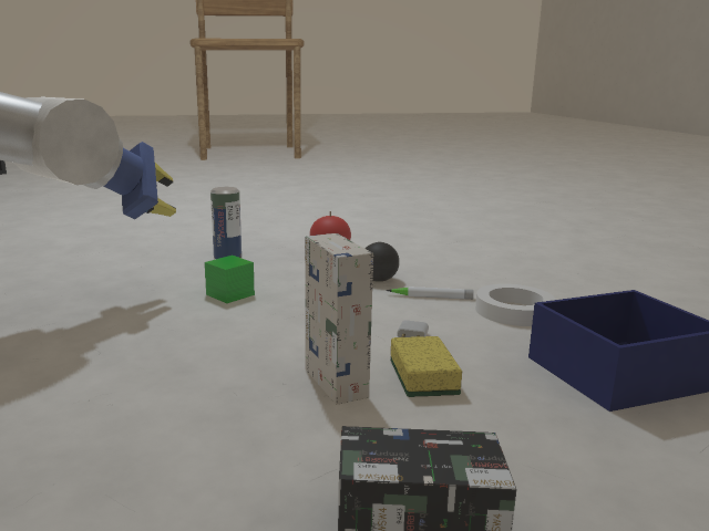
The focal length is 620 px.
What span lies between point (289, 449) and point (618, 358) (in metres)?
0.34

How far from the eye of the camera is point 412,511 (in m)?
0.43

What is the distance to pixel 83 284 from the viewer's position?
3.264ft

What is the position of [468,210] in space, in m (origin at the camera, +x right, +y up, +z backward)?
(0.287, 0.139, -1.593)

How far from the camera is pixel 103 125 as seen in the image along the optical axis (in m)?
0.77

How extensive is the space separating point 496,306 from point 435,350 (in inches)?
7.70

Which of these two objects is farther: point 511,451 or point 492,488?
point 511,451

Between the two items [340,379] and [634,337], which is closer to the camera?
[340,379]

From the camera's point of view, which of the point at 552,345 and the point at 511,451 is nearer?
the point at 511,451

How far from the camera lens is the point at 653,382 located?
0.67 meters

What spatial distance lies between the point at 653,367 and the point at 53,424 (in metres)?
0.62

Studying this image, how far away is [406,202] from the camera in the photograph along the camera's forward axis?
5.499 ft

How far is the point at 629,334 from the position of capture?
2.690 ft

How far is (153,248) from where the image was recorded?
1.21 m

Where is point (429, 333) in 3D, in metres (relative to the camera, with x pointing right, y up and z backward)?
(0.100, -0.092, -0.843)

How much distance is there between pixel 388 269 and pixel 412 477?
59.6cm

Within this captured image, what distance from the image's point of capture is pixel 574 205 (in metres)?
1.68
